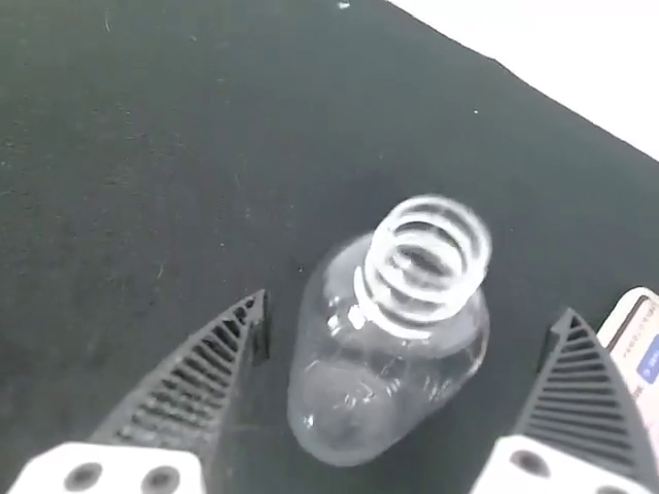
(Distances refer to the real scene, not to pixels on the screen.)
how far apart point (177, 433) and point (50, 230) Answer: 0.147 metres
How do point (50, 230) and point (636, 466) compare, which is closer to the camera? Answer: point (636, 466)
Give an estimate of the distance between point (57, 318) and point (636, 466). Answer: 0.183 metres
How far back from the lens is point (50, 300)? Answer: 0.181 metres
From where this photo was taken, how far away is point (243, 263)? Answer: 0.194 metres
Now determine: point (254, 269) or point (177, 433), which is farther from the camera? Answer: point (254, 269)
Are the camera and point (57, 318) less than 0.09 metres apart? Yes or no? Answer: no
